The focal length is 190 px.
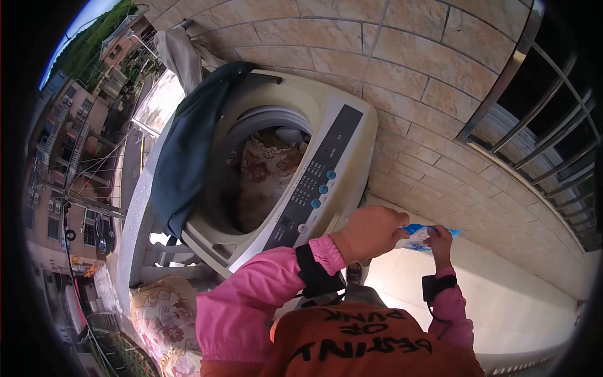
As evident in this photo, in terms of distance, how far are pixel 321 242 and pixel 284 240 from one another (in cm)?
12.9

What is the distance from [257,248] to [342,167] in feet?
0.80

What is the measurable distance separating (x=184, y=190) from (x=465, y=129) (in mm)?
764

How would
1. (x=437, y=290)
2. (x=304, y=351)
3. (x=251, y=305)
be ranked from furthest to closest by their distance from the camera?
(x=437, y=290) > (x=251, y=305) > (x=304, y=351)

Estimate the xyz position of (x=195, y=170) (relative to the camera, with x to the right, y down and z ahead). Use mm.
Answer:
(-312, -51, 426)

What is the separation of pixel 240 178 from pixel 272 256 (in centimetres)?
59.3

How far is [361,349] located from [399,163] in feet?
2.40

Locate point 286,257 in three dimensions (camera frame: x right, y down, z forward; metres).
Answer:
(-0.040, 0.093, 0.255)

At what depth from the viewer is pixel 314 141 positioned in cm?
41.1

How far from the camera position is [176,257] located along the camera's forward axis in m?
0.97

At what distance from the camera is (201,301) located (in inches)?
7.54

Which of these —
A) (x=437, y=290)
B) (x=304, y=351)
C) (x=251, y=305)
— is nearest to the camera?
(x=304, y=351)

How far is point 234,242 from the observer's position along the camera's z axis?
40.2 cm

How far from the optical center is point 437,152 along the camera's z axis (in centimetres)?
54.7

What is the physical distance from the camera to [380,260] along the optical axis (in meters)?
1.17

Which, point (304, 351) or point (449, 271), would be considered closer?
point (304, 351)

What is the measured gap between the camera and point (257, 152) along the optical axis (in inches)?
28.92

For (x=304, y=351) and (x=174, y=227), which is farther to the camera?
(x=174, y=227)

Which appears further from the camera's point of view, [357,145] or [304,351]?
[357,145]

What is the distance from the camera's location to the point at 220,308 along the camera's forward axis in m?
0.18

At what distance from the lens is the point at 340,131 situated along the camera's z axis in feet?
1.35

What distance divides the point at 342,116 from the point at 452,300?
1.702ft

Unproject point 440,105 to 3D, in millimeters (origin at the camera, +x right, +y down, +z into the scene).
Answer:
(309, -210, 372)
